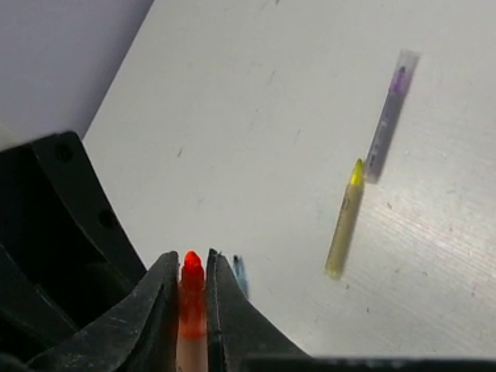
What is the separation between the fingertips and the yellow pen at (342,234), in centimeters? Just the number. 31.8
